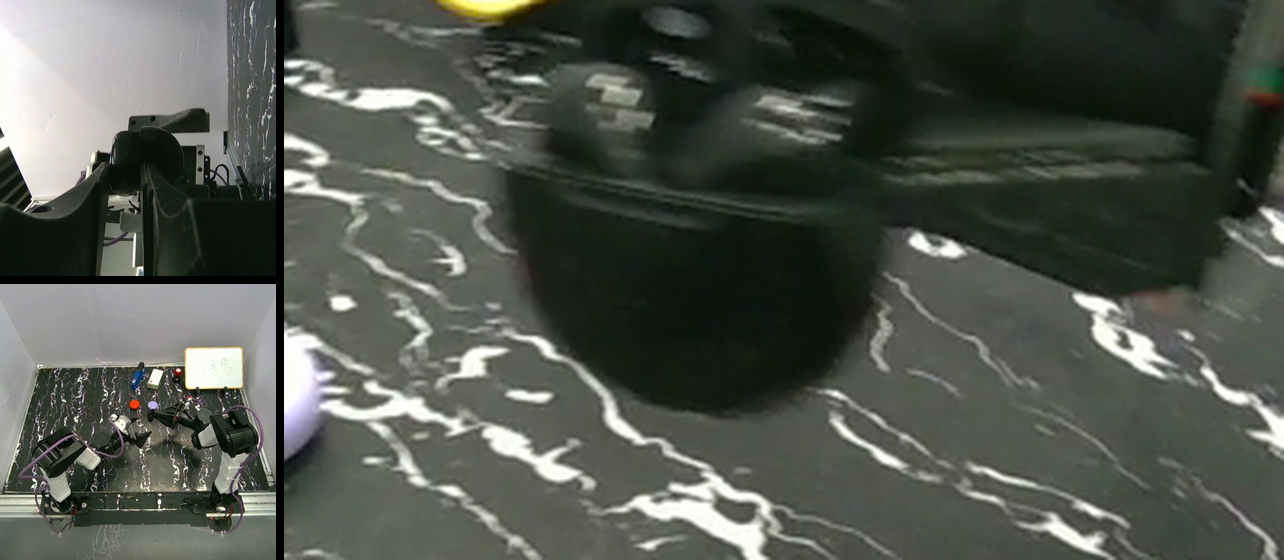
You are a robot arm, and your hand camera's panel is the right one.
the case @ (702, 229) real-world length: 4.0 centimetres
the case @ (702, 229) distance from viewpoint: 13.5 centimetres
